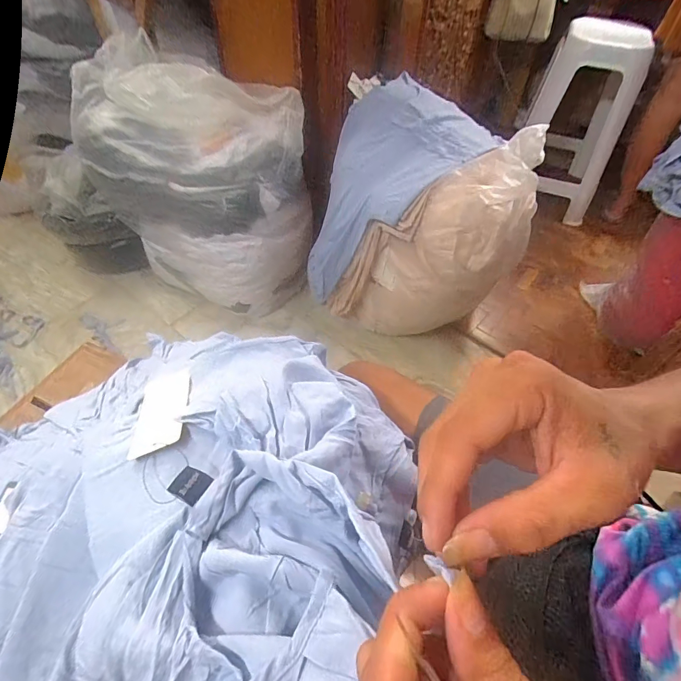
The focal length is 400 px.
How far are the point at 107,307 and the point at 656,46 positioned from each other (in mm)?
2011

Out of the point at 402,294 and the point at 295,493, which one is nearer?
the point at 295,493

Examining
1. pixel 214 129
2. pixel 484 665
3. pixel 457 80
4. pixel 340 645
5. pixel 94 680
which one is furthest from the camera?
pixel 457 80

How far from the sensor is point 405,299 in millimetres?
1072

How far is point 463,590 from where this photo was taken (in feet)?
0.513

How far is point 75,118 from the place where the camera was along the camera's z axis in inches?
38.25

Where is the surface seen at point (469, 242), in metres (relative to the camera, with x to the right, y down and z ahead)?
(0.298, -0.228, 0.930)

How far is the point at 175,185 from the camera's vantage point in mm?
1006

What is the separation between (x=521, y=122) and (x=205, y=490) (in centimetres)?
240.9

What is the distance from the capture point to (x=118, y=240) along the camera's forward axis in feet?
4.215

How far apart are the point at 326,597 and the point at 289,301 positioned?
1.196m

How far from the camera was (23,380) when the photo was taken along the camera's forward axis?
112.9 centimetres

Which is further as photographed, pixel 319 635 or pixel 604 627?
pixel 604 627

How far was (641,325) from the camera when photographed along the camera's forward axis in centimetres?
112.1

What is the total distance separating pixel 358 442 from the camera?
0.405 metres

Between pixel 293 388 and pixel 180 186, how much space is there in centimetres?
83.7

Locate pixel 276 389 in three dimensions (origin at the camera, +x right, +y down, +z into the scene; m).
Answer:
(-0.059, 0.045, 0.370)

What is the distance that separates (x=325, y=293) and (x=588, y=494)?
1032 mm

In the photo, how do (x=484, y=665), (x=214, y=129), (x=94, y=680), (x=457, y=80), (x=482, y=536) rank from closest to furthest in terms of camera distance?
(x=484, y=665) < (x=482, y=536) < (x=94, y=680) < (x=214, y=129) < (x=457, y=80)

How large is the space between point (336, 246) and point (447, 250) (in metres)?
0.307

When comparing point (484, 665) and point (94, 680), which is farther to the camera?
point (94, 680)

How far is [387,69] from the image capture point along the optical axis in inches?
50.61

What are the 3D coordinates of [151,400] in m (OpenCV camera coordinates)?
(-0.192, 0.061, 0.407)
